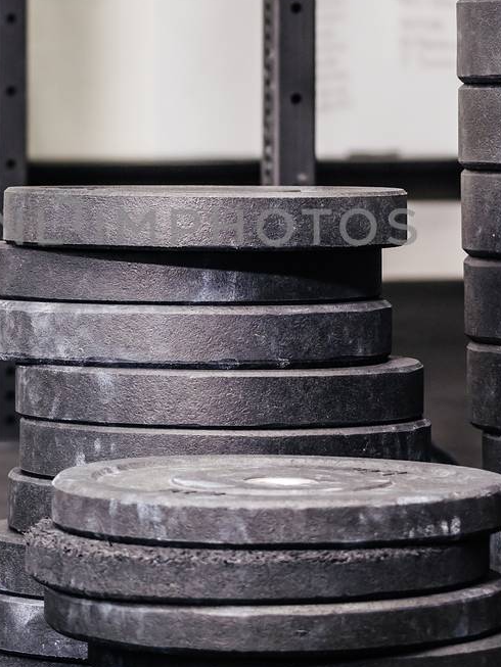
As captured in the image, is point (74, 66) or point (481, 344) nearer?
point (481, 344)

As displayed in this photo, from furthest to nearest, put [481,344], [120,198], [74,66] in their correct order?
[74,66]
[481,344]
[120,198]

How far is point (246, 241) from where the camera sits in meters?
2.67

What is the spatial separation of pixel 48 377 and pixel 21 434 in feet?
0.35

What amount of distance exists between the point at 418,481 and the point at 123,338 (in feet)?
1.45

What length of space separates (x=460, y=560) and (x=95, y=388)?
1.87 feet

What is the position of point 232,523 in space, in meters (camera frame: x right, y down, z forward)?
(-0.02, 0.18, 2.23)

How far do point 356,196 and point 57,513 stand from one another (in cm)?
60

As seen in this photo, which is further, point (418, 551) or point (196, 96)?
point (196, 96)

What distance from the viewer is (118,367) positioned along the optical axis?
271cm

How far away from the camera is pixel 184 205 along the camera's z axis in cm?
267

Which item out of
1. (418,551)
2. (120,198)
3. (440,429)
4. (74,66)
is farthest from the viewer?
(74,66)

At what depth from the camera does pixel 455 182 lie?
7.98 meters

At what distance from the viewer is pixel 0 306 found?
2.80 meters

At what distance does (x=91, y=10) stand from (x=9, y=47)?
1741 millimetres

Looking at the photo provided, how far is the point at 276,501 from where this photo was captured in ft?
7.41

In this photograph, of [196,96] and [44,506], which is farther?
[196,96]

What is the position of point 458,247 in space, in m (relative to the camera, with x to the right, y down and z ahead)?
(0.71, -0.29, 8.02)

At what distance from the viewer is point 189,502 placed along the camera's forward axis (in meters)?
2.26

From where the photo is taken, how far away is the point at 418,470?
2530 mm

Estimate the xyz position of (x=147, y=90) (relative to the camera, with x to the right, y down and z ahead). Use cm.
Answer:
(-32, -77, 739)

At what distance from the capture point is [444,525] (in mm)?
2286

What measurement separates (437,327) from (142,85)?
3.97 feet
